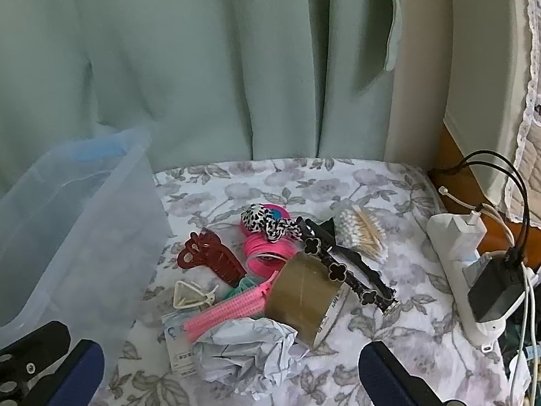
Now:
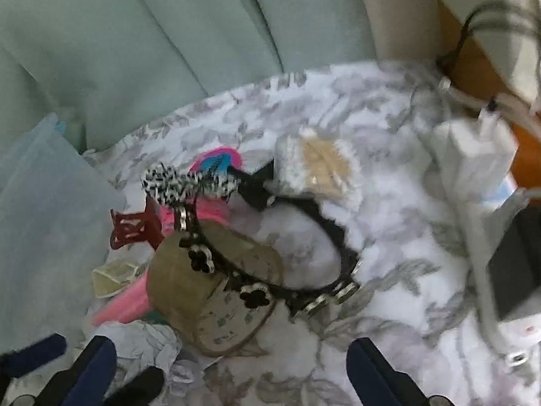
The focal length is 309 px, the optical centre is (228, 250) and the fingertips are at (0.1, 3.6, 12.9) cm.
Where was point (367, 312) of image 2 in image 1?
[398, 323]
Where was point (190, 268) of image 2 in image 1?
[320, 280]
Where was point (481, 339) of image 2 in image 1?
[464, 338]
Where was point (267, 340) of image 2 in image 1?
[335, 343]
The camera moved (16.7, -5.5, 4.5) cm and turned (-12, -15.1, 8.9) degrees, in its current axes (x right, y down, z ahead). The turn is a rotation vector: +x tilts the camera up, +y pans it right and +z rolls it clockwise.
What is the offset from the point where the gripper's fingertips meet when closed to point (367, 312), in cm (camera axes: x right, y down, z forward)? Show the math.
In image 1: (398, 323)
Lens distortion: too large to triangulate
Estimated depth ≈ 19.8 cm
Right of the camera ≈ 9.8 cm
Down from the camera ≈ 4.3 cm
Offset = (right, down, depth) - fingertips = (9.8, 4.3, 19.8) - (0.1, 3.6, 12.9) = (9.7, 0.7, 6.9) cm
Between the fingers? no
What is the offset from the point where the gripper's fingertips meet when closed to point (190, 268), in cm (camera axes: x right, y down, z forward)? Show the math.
In image 1: (320, 280)
Lens distortion: small
Without the rotation = (320, 280) rotated by (12, 15.1, -8.9) degrees = (419, 191)
Shift in x = 419 - 190 = 229 px
Pixels from centre = 419 - 228 = 191 px
Depth = (focal length * move right - pixels from centre * move ahead) / shift = (309 * 16.7 - 191 * 4.5) / 229 = (5160.3 - 859.5) / 229 = 4300.8 / 229 = 18.8 cm
Right of the camera = (x - centre x) * depth / focal length = (190 - 228) * 18.8 / 309 = -2.3 cm
Down from the camera = (y - centre y) * depth / focal length = (268 - 250) * 18.8 / 309 = 1.1 cm
Offset = (right, down, depth) - fingertips = (-2.3, 1.1, 18.8) - (0.1, 3.6, 12.9) = (-2.4, -2.5, 5.9) cm
Between the fingers? no
